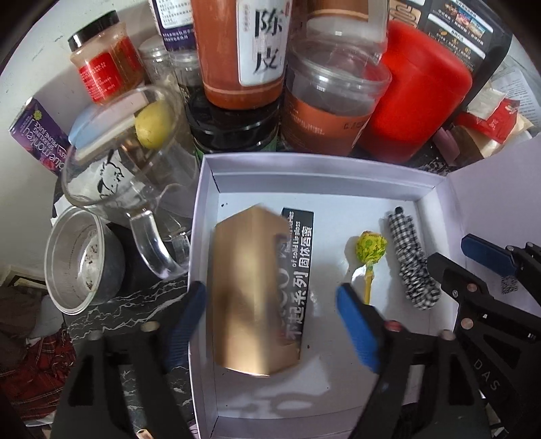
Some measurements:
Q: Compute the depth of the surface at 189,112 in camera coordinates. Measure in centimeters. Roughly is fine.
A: 13 cm
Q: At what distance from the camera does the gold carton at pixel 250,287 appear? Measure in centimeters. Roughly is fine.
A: 12 cm
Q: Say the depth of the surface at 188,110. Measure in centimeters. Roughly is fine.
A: 13 cm
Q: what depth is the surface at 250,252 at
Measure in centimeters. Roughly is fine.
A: 12 cm
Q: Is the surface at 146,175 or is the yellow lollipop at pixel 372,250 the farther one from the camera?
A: the yellow lollipop at pixel 372,250
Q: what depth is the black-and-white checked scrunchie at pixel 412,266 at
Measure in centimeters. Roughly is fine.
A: 15 cm
